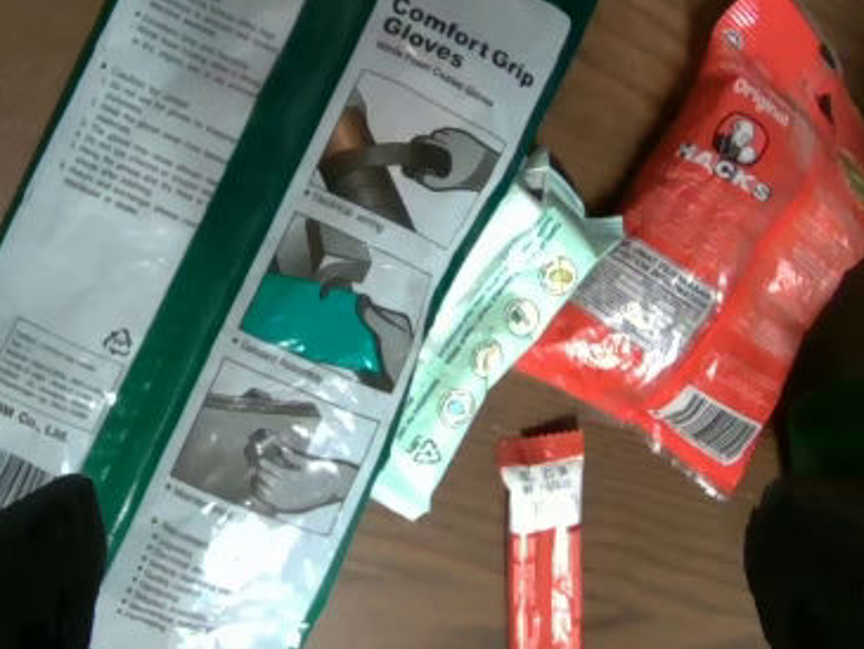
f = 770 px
Suppose two grippers wait at opposite side edges of the image. Which one, right or left, has the shorter reach to the red snack bag at (763,202)?
right
Should a planner that only sees the right half of the picture be able to grasp the red snack bag at (763,202)?
yes
